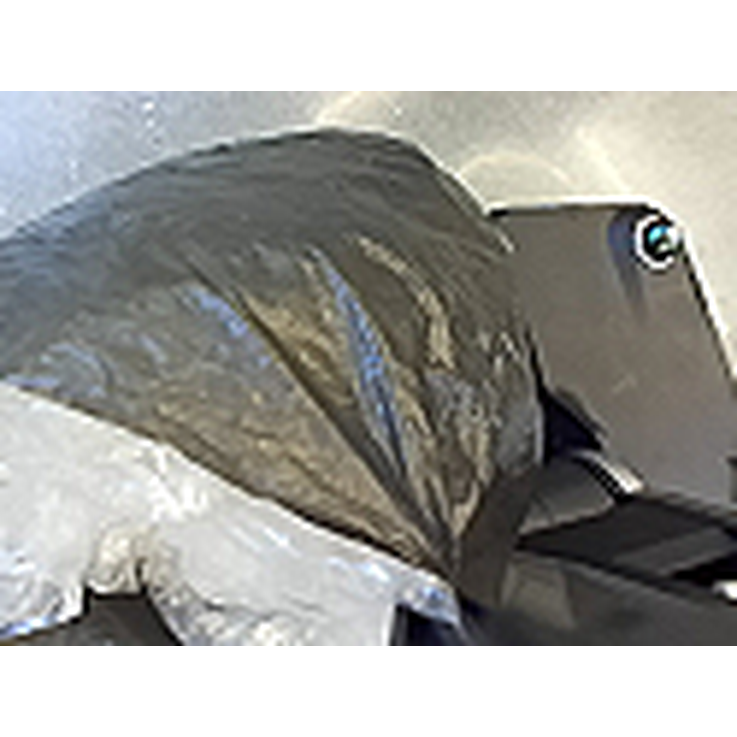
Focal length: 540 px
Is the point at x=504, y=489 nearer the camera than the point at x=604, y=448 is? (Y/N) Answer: Y
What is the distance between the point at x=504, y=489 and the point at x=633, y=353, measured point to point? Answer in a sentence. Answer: The actual distance between the point at x=504, y=489 and the point at x=633, y=353 is close to 45.7cm.
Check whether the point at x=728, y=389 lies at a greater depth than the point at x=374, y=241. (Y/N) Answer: Y
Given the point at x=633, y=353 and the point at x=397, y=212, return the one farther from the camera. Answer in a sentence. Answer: Between the point at x=633, y=353 and the point at x=397, y=212, the more distant from the lens is the point at x=633, y=353.
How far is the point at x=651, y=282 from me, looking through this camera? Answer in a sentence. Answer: From the lens, the point at x=651, y=282 is about 57.8cm away.
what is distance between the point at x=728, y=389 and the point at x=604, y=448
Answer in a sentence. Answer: Going straight from the point at x=728, y=389 to the point at x=604, y=448 covers 18.0cm.
